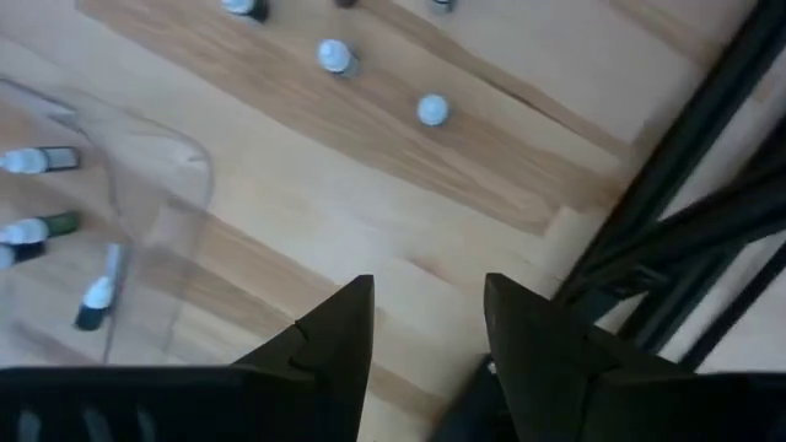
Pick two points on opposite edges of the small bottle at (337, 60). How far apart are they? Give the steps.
Actual size ≈ 1.7 cm
Opposite edges: (332, 71), (345, 45)
Size in the image = sqrt((345 - 332)^2 + (71 - 45)^2) = 29 px
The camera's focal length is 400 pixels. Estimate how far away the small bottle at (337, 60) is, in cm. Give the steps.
Depth = focal length * actual size / size in the image = 400 * 1.7 / 29 = 23.4 cm
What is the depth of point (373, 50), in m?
0.268
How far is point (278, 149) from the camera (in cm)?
29.0
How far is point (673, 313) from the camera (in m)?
0.273
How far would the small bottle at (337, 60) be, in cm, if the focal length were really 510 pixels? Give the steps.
Depth = focal length * actual size / size in the image = 510 * 1.7 / 29 = 29.9 cm
